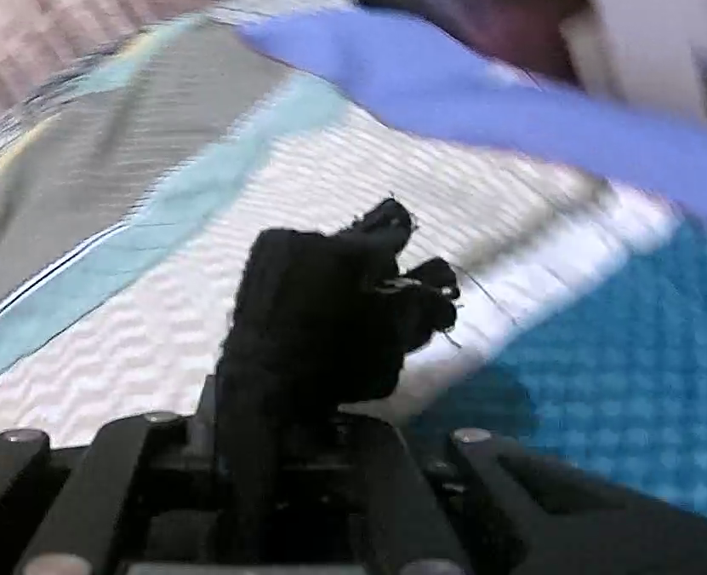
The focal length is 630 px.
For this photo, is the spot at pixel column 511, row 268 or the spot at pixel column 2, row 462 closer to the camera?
The spot at pixel column 2, row 462
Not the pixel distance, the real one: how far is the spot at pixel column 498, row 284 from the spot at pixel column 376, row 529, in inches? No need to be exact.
8 inches
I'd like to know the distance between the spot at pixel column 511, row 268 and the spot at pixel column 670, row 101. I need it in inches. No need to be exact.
7 inches
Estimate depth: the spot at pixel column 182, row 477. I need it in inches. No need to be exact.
3 inches
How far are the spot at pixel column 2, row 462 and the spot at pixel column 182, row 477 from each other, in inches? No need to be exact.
1 inch
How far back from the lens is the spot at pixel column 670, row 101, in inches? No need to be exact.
13 inches
